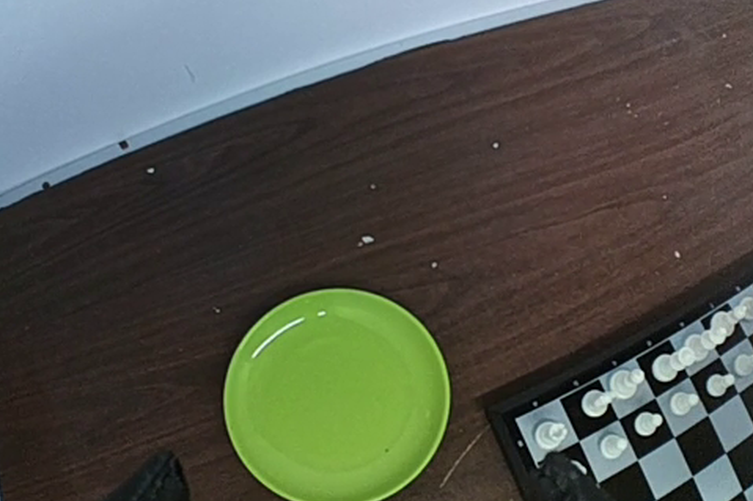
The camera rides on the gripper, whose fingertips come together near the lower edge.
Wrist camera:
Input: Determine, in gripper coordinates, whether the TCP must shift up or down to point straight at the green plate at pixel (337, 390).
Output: Down
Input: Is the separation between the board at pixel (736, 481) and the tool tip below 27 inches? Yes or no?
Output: Yes
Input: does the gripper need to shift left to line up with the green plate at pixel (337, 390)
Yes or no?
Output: Yes
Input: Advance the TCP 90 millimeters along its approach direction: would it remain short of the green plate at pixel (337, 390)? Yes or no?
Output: Yes
